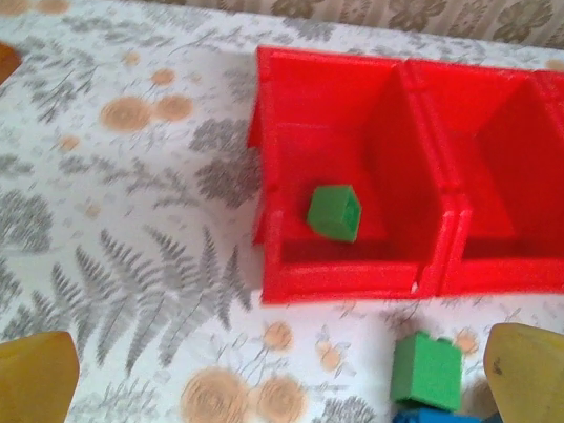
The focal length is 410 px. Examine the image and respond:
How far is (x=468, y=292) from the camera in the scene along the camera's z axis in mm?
286

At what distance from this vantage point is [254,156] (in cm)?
34.8

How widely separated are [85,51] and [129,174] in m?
0.146

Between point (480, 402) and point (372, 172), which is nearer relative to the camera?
point (480, 402)

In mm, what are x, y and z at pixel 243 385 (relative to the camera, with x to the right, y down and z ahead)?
(-25, 110, 261)

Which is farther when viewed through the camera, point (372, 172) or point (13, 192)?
point (372, 172)

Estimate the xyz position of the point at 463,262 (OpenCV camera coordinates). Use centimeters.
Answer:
(12.2, 3.4, 27.7)

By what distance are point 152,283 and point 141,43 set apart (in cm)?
24.4

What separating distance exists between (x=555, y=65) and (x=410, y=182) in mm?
348

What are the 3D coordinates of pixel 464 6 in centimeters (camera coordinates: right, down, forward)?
(21.3, -23.9, 47.1)

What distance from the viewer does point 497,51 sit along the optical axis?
488 mm

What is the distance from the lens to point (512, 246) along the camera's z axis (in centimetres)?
34.8

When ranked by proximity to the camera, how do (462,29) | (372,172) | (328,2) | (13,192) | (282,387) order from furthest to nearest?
(462,29)
(328,2)
(372,172)
(13,192)
(282,387)

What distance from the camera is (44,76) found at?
1.145 feet

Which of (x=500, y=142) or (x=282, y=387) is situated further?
(x=500, y=142)

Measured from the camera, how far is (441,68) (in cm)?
32.5

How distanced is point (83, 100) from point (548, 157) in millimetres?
387

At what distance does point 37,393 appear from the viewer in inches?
3.19

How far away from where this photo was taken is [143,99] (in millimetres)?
356

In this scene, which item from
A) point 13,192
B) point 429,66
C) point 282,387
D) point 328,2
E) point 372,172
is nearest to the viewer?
point 282,387

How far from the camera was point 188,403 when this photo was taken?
0.823 feet

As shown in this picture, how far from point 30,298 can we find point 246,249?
146 millimetres

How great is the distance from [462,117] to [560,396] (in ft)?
1.142
